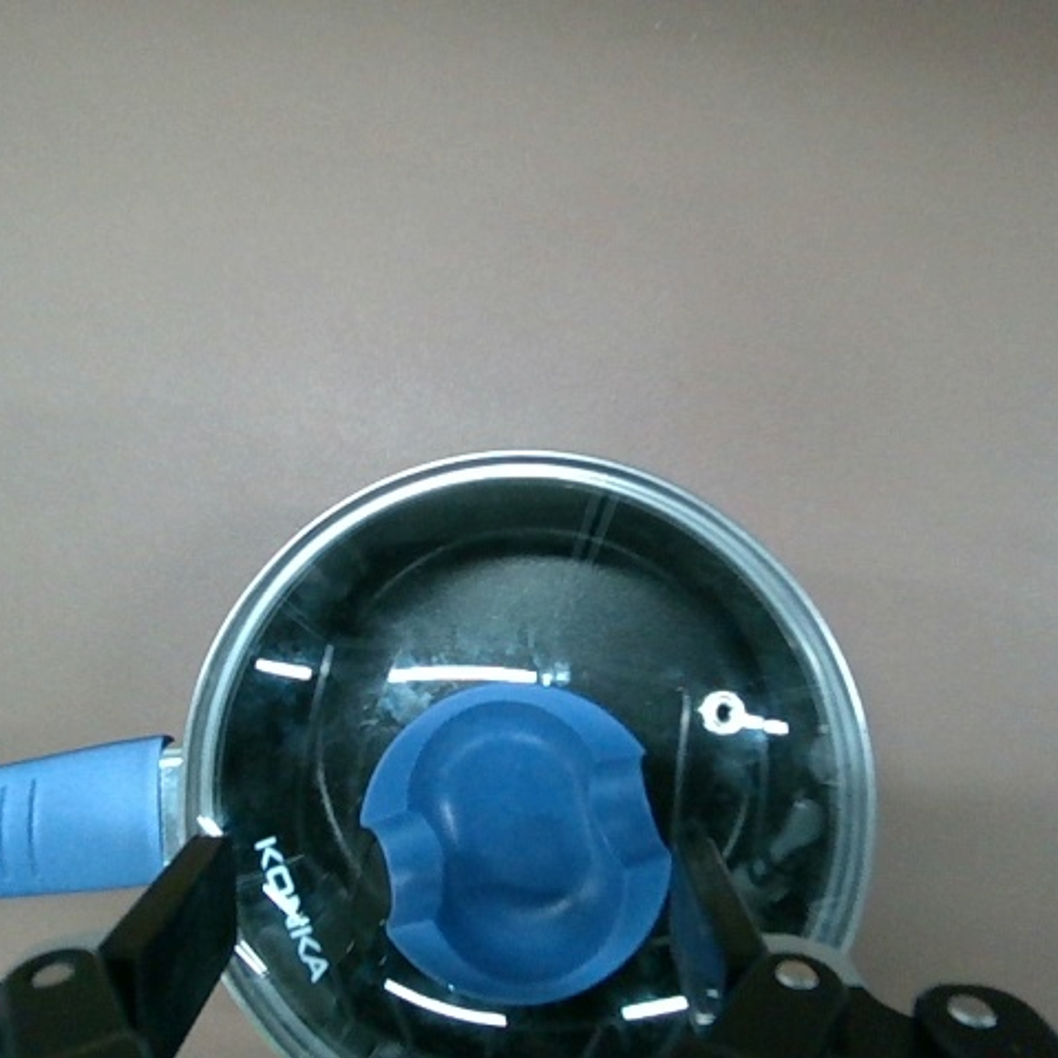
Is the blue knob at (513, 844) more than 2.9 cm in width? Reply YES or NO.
YES
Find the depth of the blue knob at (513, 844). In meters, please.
0.166 m
